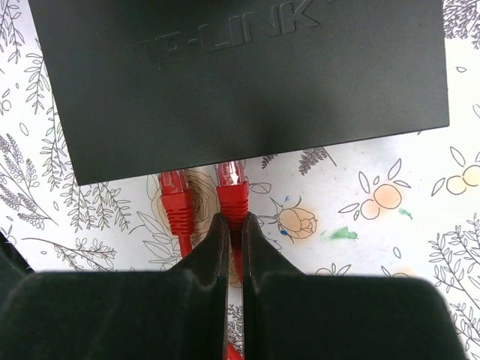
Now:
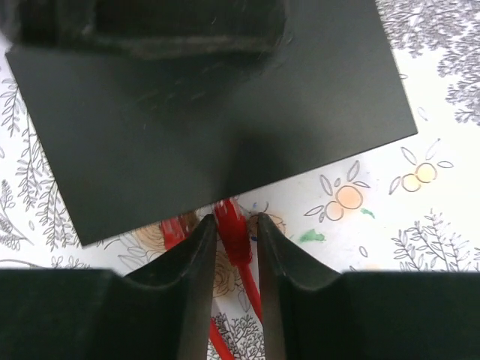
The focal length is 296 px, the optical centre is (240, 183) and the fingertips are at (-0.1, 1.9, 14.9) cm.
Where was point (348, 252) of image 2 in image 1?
[381, 252]
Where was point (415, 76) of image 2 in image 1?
[473, 71]
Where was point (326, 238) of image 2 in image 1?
[359, 237]
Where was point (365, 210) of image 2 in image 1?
[403, 210]
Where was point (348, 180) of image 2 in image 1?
[388, 178]
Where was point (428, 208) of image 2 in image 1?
[472, 213]
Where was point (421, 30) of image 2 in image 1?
out of view
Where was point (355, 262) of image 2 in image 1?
[388, 262]
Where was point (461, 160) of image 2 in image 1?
out of view
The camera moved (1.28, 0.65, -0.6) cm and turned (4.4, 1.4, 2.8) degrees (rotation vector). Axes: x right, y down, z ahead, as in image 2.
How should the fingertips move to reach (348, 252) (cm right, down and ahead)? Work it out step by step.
In image 1: (381, 252)
Lens distortion: small
With the camera's turn undone = (381, 252) rotated by (-4.4, -1.4, -2.8) degrees = (379, 269)
Disparity in x = 379 - 348 = 31 px
Pixels from centre = 379 - 240 = 139 px
Depth = (focal length × move right - pixels from centre × move ahead) / disparity = (296 × 1.28 - 139 × (-0.6)) / 31 = (378.88 - (-83.4)) / 31 = 462.28 / 31 = 14.9 cm
Right of the camera = (x - centre x) × depth / focal length = (348 - 240) × 14.9 / 296 = 5.4 cm
Down from the camera = (y - centre y) × depth / focal length = (252 - 183) × 14.9 / 296 = 3.5 cm
Offset = (right, down, depth) - fingertips = (5.4, 3.5, 14.9) - (-0.1, 1.9, 14.9) = (5.5, 1.6, 0.0) cm
Would closing now pinch that exact spot? no
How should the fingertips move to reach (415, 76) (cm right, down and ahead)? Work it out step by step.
In image 1: (473, 71)
Lens distortion: small
With the camera's turn undone = (473, 71) rotated by (-4.4, -1.4, -2.8) degrees = (451, 88)
Disparity in x = 451 - 415 = 36 px
Pixels from centre = 451 - 240 = 211 px
Depth = (focal length × move right - pixels from centre × move ahead) / disparity = (296 × 1.28 - 211 × (-0.6)) / 36 = (378.88 - (-126.6)) / 36 = 505.48 / 36 = 14.0 cm
Right of the camera ≈ 8.4 cm
Down from the camera ≈ -5.1 cm
Offset = (right, down, depth) - fingertips = (8.4, -5.1, 14.0) - (-0.1, 1.9, 14.9) = (8.5, -7.0, -0.9) cm
Would closing now pinch that exact spot? no
